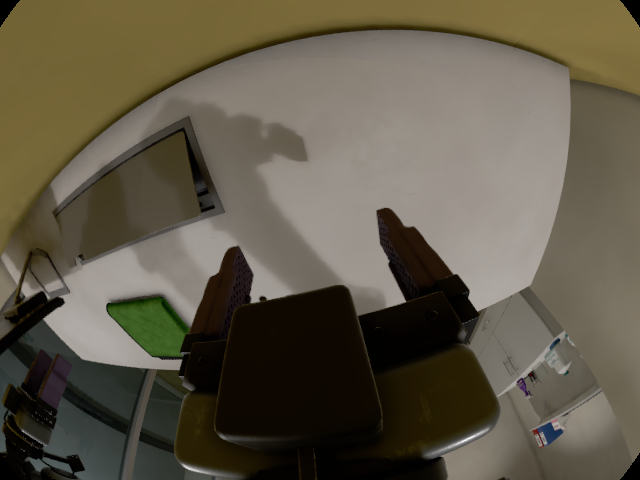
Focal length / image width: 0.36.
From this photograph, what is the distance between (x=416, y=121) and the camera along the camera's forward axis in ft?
0.830

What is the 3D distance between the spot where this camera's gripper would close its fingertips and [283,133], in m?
0.163

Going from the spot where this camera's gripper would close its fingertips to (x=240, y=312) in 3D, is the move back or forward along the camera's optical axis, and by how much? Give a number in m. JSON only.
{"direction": "back", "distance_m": 0.104}

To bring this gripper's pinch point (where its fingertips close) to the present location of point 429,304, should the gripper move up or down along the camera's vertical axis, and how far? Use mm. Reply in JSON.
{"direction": "down", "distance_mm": 18}

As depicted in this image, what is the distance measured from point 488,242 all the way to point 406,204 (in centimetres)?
22.3

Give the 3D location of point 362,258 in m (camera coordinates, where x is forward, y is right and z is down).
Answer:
(0.360, 0.067, 0.029)

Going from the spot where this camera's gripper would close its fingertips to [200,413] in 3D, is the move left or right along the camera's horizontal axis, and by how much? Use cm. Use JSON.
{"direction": "left", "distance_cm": 2.9}

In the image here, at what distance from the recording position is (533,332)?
3.461 ft

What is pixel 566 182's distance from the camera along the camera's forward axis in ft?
1.481

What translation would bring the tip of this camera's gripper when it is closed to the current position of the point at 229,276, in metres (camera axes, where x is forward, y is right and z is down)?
(-0.033, -0.046, 0.018)

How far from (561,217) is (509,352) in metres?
1.506

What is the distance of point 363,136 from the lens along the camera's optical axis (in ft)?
0.857

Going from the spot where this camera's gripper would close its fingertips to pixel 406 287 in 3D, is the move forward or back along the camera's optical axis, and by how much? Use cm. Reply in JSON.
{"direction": "back", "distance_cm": 4.2}

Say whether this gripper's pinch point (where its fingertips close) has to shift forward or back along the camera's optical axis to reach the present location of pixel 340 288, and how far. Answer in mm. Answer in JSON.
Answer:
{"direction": "back", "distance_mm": 104}

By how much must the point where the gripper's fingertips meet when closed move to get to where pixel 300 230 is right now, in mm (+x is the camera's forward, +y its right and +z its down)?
(165, -21, -16)

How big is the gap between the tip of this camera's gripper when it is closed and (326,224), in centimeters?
16.6

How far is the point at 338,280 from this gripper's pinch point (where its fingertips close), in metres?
0.234

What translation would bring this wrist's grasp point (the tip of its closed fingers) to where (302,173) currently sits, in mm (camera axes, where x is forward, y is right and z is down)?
(122, -15, -86)

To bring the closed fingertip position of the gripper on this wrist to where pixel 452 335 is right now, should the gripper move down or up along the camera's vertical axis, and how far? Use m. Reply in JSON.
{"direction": "down", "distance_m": 0.025}

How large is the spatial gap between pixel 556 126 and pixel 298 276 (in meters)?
0.592
